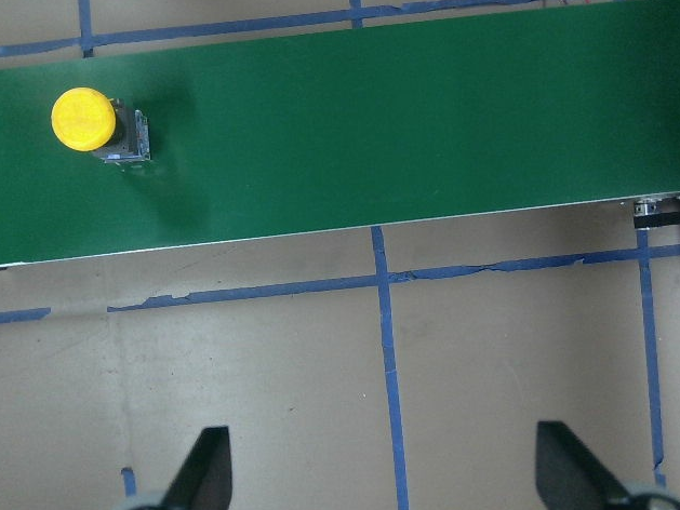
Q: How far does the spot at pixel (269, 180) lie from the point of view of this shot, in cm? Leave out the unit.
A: 38.3
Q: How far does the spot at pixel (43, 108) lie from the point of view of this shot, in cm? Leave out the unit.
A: 38.1
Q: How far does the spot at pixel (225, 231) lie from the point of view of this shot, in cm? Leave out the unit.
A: 38.3
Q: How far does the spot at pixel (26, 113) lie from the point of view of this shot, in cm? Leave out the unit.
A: 38.0
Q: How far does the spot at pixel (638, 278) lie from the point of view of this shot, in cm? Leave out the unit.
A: 45.4
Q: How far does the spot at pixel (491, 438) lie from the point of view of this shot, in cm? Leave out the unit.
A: 46.0
